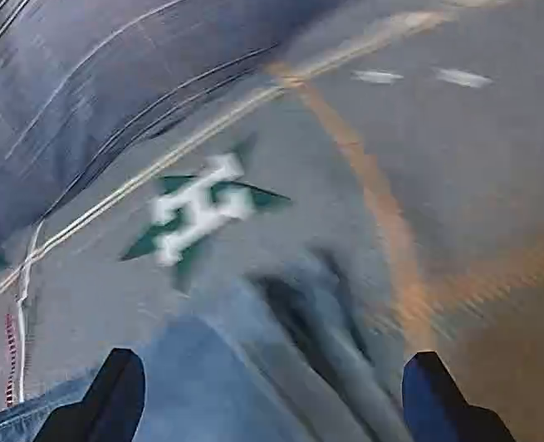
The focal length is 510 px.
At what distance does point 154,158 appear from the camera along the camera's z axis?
358mm

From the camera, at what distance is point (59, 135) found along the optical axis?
1.221 feet

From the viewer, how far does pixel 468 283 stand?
19.8cm

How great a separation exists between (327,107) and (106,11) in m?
0.17

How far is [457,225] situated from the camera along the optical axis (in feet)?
0.71

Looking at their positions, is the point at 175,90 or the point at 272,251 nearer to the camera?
the point at 272,251

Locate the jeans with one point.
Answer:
[208,434]

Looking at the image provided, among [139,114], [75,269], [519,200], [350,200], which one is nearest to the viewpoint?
[519,200]

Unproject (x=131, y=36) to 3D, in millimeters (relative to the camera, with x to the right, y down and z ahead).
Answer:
(-101, -133, 344)

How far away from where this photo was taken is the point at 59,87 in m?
0.35

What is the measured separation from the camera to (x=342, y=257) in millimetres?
232

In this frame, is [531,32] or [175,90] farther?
[175,90]

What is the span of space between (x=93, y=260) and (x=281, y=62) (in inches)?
7.46

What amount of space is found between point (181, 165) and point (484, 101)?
0.19 m

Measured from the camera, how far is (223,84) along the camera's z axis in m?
0.39

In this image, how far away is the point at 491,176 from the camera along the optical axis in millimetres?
222

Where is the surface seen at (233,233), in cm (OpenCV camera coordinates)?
(-2.0, 0.6, 27.2)

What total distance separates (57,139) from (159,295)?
0.598 ft
